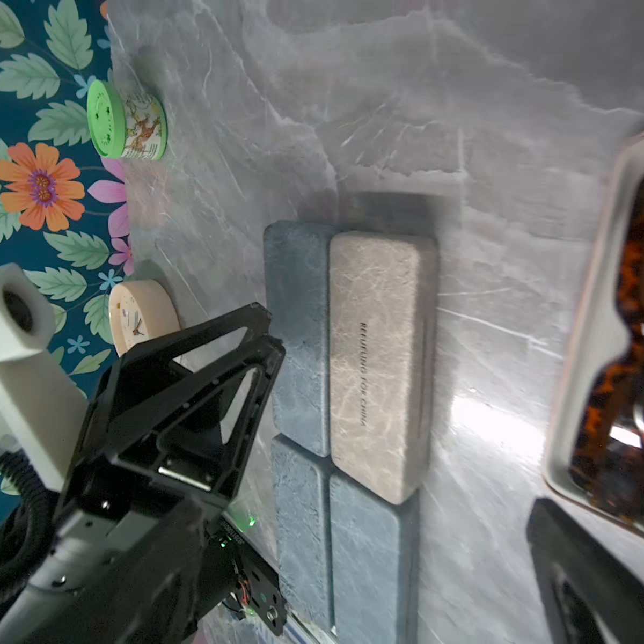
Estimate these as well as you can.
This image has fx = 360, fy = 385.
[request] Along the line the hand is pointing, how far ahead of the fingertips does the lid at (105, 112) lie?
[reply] 13.4 in
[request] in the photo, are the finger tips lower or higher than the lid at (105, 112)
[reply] lower
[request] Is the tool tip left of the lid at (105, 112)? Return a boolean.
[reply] false
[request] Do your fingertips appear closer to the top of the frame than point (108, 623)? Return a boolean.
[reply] true
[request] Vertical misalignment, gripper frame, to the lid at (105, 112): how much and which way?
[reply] up by 3.8 in
